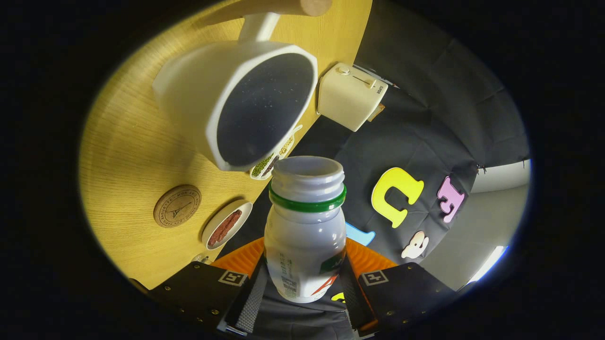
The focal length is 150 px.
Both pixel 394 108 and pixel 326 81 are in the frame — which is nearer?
pixel 326 81

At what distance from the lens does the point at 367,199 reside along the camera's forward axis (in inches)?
30.59

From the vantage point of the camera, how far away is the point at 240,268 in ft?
0.26

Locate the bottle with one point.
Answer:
(305, 236)

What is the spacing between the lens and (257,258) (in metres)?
0.10

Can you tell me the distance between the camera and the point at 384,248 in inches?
29.90

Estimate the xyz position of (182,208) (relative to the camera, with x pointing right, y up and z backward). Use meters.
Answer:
(-0.207, -0.062, -0.192)

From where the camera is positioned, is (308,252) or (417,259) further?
(417,259)

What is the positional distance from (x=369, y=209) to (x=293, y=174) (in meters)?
0.81

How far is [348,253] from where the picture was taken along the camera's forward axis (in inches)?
4.10

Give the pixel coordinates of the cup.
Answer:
[198, 94]

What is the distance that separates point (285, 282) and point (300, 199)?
0.09 meters

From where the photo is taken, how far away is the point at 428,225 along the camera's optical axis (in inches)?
30.25

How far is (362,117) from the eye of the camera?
463 mm

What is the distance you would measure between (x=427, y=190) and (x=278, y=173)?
1079mm

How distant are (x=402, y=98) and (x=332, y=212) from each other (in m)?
1.21

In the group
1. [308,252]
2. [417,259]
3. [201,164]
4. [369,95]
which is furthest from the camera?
[417,259]

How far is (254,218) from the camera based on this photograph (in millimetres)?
750

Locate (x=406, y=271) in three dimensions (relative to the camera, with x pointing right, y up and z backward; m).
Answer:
(0.062, -0.067, -0.061)
